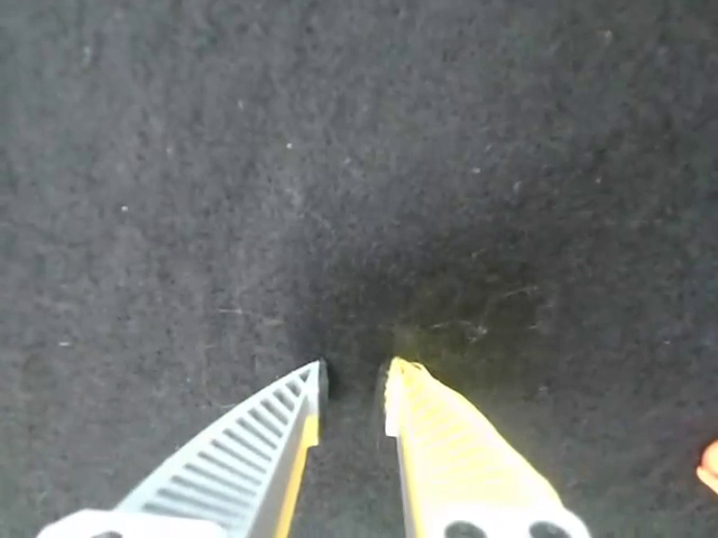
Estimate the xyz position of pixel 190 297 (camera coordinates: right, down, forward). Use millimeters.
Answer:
(-41, 9, 135)

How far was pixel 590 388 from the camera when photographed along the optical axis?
135 mm

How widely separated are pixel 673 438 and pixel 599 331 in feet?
0.14

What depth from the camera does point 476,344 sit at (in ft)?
0.43

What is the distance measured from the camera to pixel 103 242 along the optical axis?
131 millimetres

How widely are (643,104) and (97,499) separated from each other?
19.2cm

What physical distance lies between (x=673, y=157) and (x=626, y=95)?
1.8 cm

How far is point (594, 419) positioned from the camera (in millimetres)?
139

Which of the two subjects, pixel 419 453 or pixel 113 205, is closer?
pixel 419 453

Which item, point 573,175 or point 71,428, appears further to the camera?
point 71,428

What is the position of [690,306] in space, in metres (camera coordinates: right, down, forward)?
(0.083, 0.010, 0.123)

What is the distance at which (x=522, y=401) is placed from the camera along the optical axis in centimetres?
13.8

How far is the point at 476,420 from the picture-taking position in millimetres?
96

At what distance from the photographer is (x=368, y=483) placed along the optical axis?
0.15 m

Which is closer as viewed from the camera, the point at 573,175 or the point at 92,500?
the point at 573,175

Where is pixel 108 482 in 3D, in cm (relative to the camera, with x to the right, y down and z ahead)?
(-7.6, 7.0, 16.4)

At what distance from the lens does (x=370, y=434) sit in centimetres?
14.8

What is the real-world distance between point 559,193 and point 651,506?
0.334 ft

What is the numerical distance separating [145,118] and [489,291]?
9.2 cm

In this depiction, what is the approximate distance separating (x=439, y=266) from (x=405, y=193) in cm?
2.0

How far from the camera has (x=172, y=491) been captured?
0.272 ft
